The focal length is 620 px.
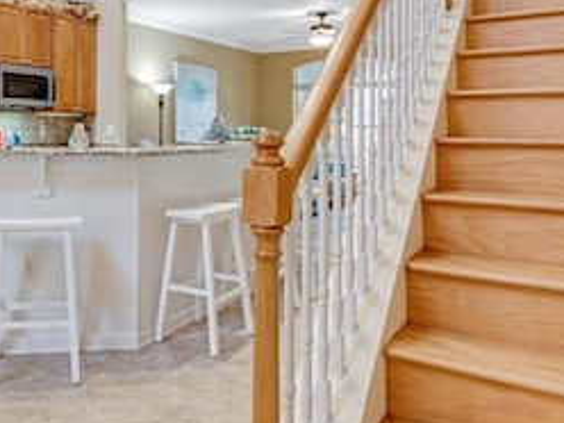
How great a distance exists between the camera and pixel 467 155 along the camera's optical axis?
226 centimetres

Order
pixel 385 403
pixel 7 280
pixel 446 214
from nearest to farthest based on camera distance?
pixel 385 403 < pixel 446 214 < pixel 7 280

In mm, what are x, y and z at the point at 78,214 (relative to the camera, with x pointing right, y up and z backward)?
(-1040, -18, -3000)

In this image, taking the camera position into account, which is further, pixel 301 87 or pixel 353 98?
pixel 301 87

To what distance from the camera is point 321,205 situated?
1.49 m

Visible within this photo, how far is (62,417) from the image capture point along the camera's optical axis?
92.2 inches

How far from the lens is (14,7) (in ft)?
16.8

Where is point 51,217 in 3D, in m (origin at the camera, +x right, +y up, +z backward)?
(-1.16, -0.03, -2.94)

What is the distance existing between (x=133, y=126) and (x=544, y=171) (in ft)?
17.8

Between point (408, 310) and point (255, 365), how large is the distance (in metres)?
0.74

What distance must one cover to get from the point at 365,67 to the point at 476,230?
0.61 m

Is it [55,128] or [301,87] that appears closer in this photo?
[55,128]

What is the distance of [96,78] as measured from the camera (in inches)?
242

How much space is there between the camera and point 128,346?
10.2ft

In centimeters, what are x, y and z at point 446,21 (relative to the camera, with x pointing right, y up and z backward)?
(64, 79, -267)

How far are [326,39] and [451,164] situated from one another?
5.30m

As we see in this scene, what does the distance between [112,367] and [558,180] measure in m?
1.97

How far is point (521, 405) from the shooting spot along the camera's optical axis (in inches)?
63.3

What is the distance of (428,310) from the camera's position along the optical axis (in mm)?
1887

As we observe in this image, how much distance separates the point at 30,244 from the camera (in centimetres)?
290

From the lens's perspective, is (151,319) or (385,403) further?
(151,319)

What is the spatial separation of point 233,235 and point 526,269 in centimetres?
182

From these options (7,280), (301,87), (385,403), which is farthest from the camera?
(301,87)
